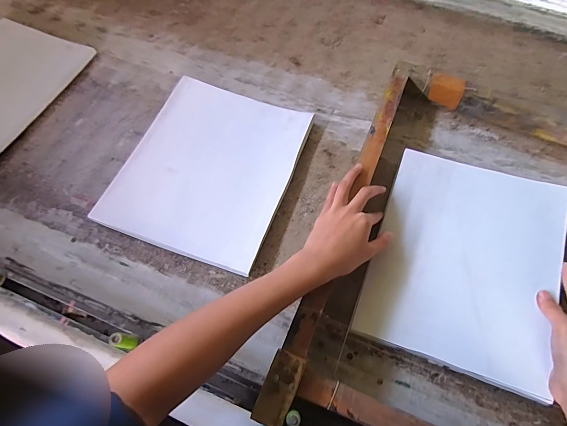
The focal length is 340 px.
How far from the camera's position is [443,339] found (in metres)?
0.388

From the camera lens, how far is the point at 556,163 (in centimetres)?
51.3

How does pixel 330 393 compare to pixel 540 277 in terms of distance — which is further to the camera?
pixel 540 277

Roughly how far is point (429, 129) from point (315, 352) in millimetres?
385

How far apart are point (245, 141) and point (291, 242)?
17.1 cm

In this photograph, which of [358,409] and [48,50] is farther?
[48,50]

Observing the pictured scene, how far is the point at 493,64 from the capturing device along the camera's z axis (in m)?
0.602

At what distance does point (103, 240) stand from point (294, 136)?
30.4 cm

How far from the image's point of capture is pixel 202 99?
548 millimetres

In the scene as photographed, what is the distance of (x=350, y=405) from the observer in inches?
13.44

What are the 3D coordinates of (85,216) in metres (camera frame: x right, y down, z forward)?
(-0.274, 0.006, 0.499)

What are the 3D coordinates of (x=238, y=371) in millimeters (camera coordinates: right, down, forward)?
(-51, 184, 402)

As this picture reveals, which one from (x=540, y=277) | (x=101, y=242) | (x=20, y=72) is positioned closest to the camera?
(x=540, y=277)

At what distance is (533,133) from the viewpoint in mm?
527

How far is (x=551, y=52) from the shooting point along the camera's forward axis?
0.616m

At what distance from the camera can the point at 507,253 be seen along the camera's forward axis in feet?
1.340

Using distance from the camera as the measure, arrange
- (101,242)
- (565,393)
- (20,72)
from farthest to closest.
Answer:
1. (20,72)
2. (101,242)
3. (565,393)

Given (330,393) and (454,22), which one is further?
(454,22)

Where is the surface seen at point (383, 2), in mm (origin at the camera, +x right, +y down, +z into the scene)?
(201, -418, 680)

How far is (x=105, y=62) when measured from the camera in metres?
0.620

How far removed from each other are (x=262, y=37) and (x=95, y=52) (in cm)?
29.4

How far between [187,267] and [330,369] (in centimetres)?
22.2

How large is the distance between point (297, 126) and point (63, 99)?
38.4 centimetres
